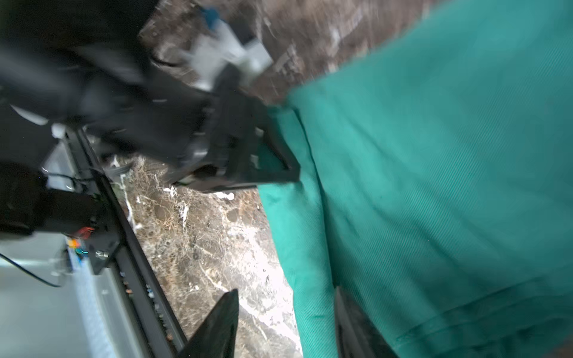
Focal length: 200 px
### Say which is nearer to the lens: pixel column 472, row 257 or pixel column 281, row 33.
Pixel column 472, row 257

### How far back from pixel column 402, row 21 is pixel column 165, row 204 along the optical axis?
Approximately 2.8 in

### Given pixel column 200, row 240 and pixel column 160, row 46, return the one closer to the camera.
Pixel column 200, row 240

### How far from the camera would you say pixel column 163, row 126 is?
Approximately 4.5 in

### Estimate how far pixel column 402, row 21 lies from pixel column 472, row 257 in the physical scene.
Approximately 8.8 in

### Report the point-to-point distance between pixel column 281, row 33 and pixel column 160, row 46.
Approximately 10.5 in

